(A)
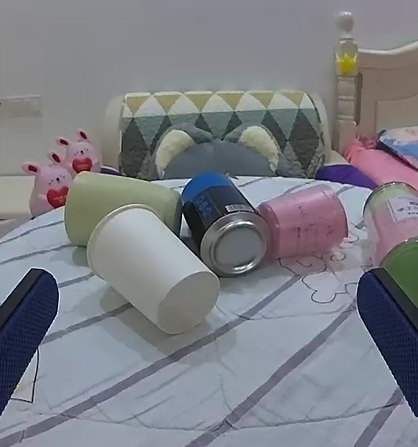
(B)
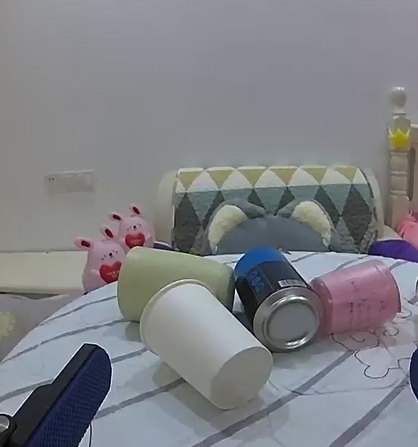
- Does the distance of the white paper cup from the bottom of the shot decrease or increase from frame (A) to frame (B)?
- decrease
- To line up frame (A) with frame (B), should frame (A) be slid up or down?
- down
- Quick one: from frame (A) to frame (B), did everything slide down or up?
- down
